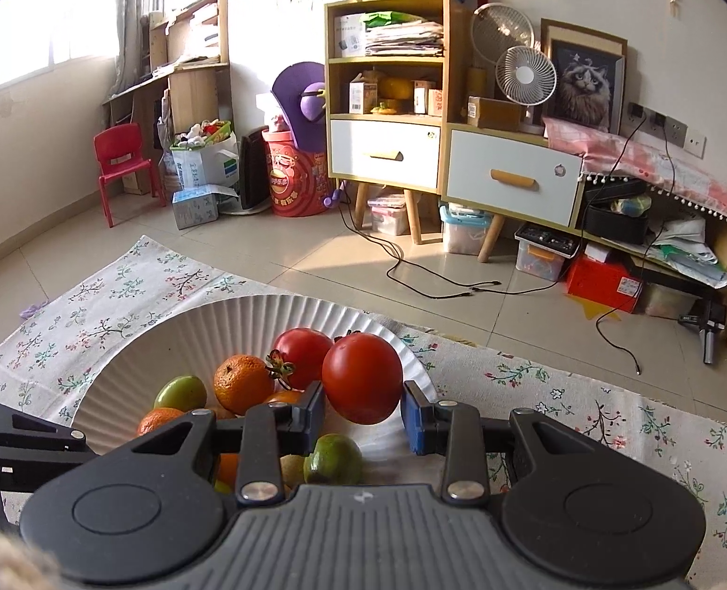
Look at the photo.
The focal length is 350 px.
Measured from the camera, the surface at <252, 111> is 1443 mm away.
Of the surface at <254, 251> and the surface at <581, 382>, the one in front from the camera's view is the surface at <581, 382>.
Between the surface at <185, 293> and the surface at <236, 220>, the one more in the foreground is the surface at <185, 293>.
